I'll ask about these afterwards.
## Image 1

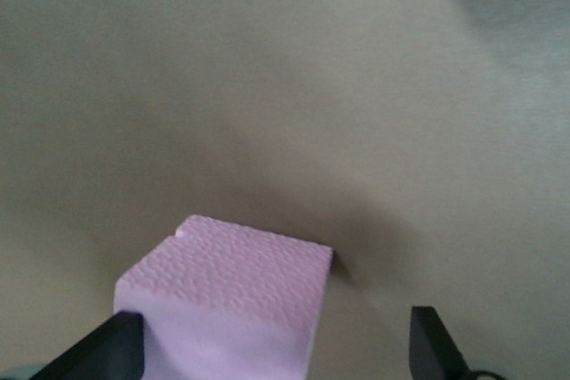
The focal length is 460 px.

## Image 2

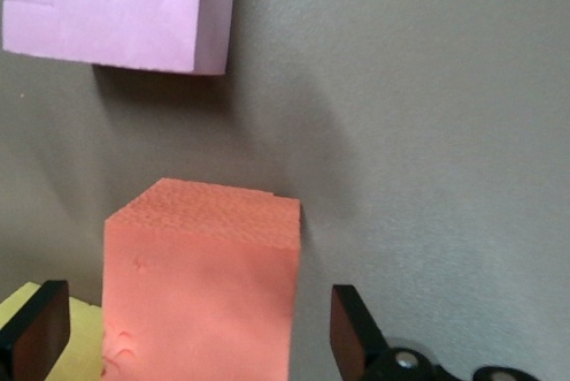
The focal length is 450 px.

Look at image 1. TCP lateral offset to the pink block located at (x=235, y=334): 1.0 cm left
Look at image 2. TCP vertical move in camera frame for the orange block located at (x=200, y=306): Up
